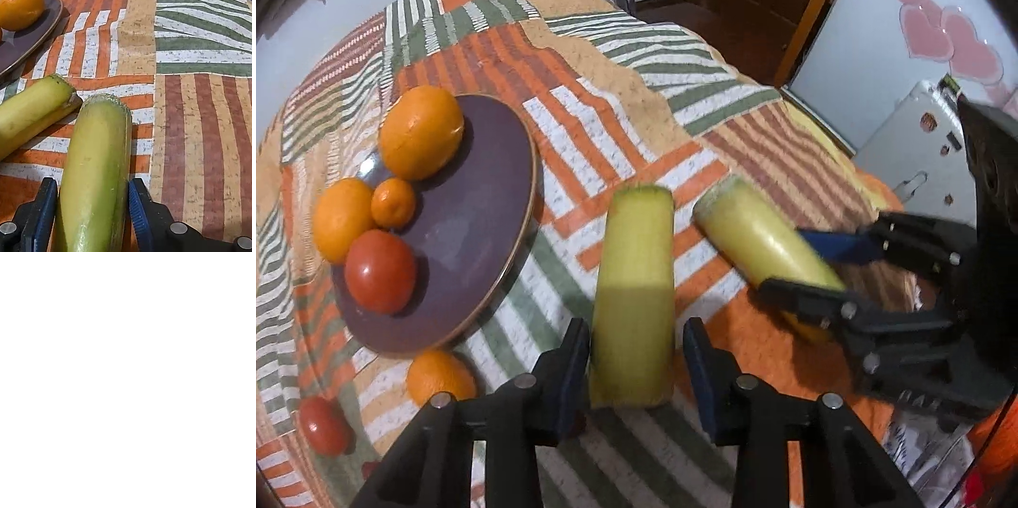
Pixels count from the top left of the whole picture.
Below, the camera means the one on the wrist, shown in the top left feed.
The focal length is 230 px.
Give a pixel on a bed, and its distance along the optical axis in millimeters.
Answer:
[226, 114], 152 millimeters

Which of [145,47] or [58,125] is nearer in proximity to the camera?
[58,125]

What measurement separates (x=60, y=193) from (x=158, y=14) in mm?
189

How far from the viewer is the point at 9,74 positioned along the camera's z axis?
0.648 feet

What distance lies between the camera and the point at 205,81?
17.2 cm

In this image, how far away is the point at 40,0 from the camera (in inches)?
9.13

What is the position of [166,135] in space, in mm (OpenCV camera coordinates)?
(26, 6, 146)

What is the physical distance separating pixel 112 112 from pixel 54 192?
5.3 cm

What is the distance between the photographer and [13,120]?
0.447 ft

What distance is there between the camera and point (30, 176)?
5.51 inches

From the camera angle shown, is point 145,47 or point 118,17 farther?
point 118,17

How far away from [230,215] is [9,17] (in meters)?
0.282

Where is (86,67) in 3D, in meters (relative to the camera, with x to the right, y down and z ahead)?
(-0.034, -0.051, 0.195)

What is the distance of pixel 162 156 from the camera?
13.8 cm

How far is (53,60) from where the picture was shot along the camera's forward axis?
19.9cm

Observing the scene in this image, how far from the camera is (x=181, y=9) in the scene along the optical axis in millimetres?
214

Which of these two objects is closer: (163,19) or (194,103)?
(194,103)

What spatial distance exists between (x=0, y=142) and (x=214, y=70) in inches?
6.73
